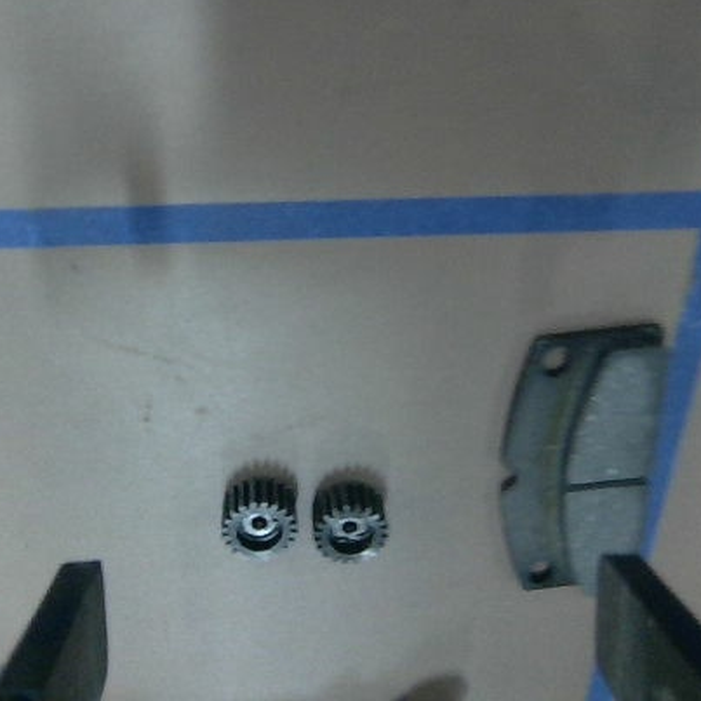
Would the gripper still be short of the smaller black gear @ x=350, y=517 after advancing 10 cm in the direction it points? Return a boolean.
False
